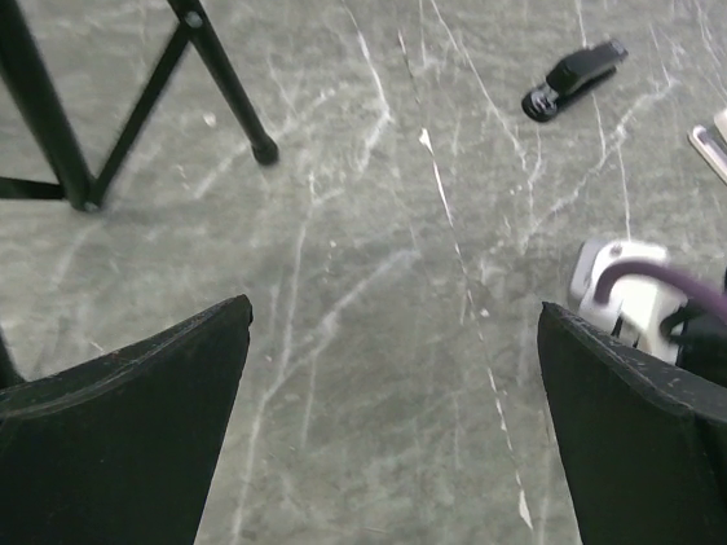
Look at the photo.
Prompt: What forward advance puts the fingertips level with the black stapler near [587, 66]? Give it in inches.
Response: Around 14.1 inches forward.

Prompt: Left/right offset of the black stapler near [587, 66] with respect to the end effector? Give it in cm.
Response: 16.7 centimetres right, more or less.

